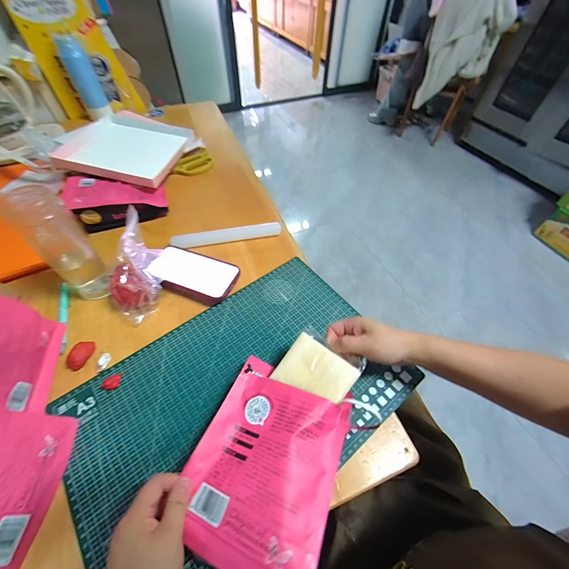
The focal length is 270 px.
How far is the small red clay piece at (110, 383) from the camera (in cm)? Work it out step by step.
Opposite edges: (101, 388), (121, 378)
Real size across the line of sight ≈ 3.2 cm
Apparent size = √((121 − 101)² + (388 − 378)²) = 22 px
Distance from the camera = focal length × real size ÷ apparent size = 270 × 3.2 ÷ 22 = 39.3 cm
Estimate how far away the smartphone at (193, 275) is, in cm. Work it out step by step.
Opposite edges: (153, 259), (231, 290)
Real size across the line of sight ≈ 14.8 cm
Apparent size = √((231 − 153)² + (290 − 259)²) = 84 px
Distance from the camera = focal length × real size ÷ apparent size = 270 × 14.8 ÷ 84 = 47.6 cm
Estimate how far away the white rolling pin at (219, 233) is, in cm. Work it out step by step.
Opposite edges: (170, 244), (282, 227)
Real size across the line of sight ≈ 23.1 cm
Apparent size = √((282 − 170)² + (244 − 227)²) = 113 px
Distance from the camera = focal length × real size ÷ apparent size = 270 × 23.1 ÷ 113 = 55.2 cm
